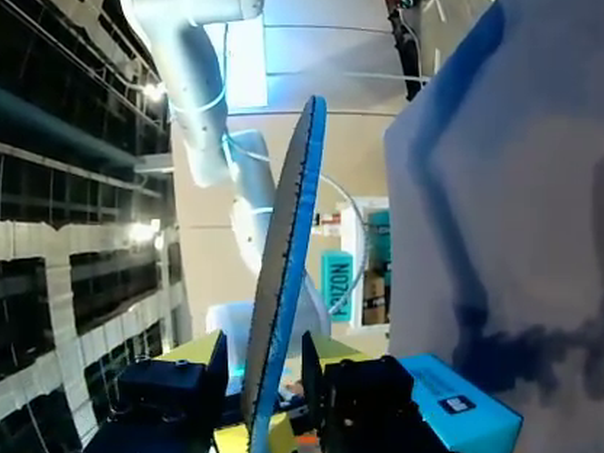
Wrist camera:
The camera is separated from the spot at pixel (89, 190) by 4.7 m.
Between the spot at pixel (309, 39) and the spot at pixel (119, 228), the one that comes first in depth is the spot at pixel (309, 39).
Checking the spot at pixel (92, 9) against the spot at pixel (100, 279), the farther from the camera turns out to be the spot at pixel (100, 279).
Measured from the camera, the spot at pixel (225, 273) is 2.3 m away.
The distance between the lens and the spot at pixel (74, 209) is 4.4 m.
